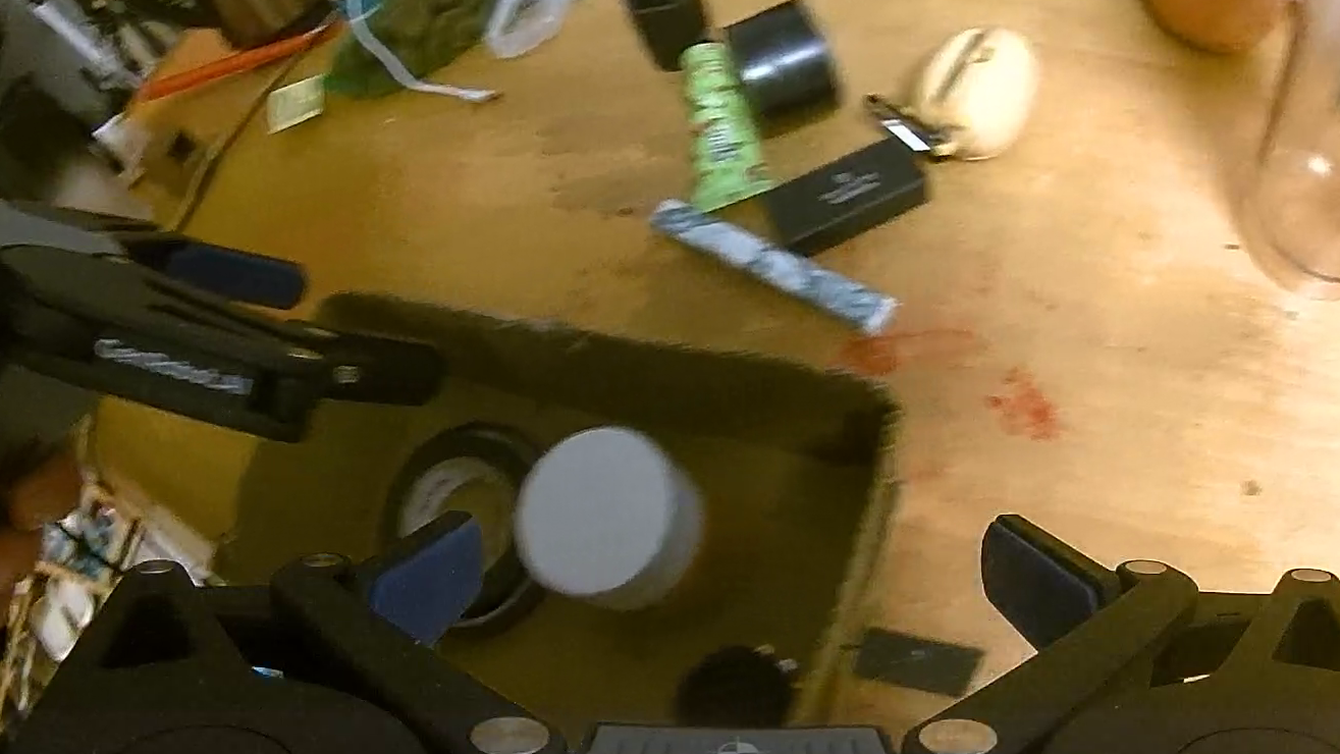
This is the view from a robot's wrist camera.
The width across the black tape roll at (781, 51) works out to 4.2 cm.
